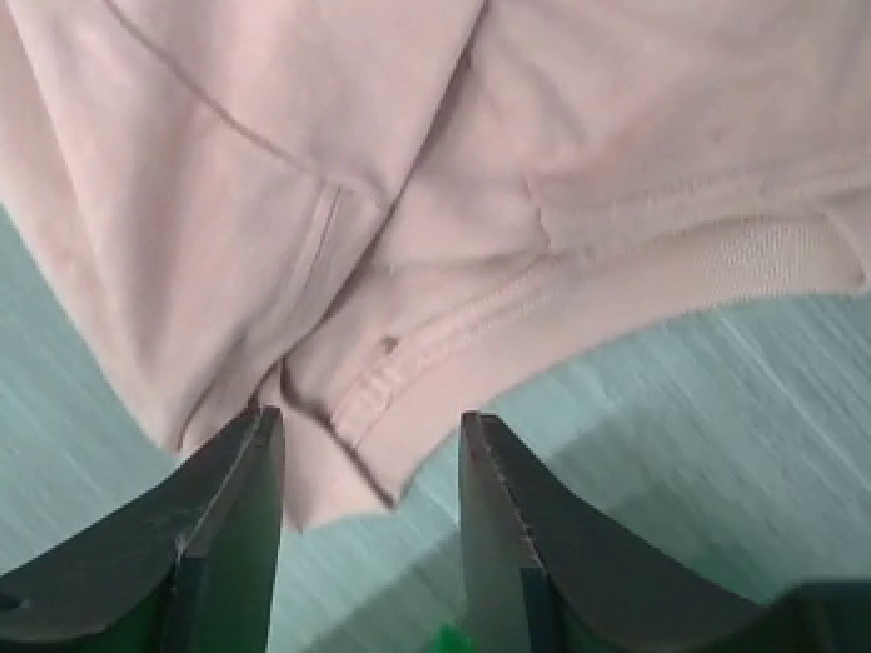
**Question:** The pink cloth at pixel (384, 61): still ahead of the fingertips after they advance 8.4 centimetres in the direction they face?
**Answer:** yes

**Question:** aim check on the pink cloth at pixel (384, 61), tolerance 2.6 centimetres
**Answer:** yes

